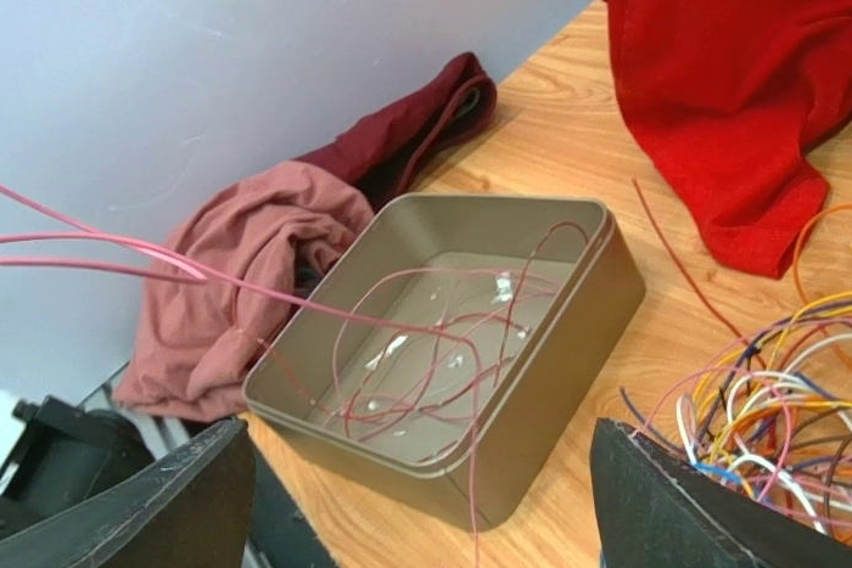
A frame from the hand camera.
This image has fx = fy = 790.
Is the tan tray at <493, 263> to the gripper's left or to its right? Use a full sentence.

Compared with the jaws, the tan tray at <493, 263> is off to the right.

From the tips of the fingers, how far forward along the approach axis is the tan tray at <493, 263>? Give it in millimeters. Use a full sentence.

Along the tool axis, the tan tray at <493, 263> sits beyond the tool tip by 308 millimeters.

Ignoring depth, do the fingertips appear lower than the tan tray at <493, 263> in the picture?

Yes.

